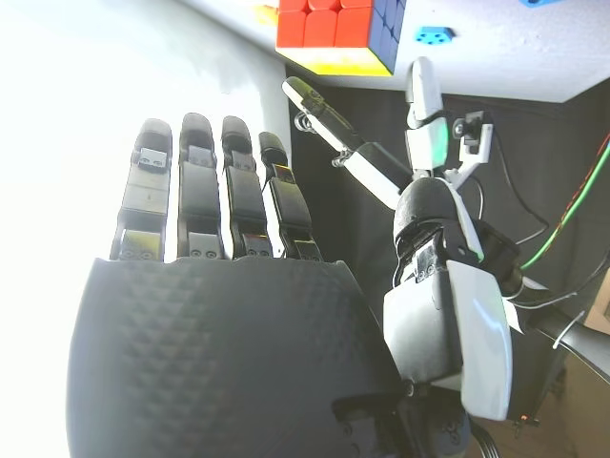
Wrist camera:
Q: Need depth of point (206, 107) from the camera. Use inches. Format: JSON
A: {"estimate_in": 17.2}
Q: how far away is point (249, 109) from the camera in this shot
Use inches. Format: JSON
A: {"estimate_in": 20.4}
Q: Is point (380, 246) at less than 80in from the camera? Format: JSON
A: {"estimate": true}
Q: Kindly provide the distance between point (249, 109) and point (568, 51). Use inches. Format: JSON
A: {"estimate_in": 19.0}
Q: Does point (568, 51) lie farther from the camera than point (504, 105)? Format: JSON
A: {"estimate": false}
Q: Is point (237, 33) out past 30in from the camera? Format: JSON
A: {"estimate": false}
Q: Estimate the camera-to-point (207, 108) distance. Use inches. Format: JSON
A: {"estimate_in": 17.3}
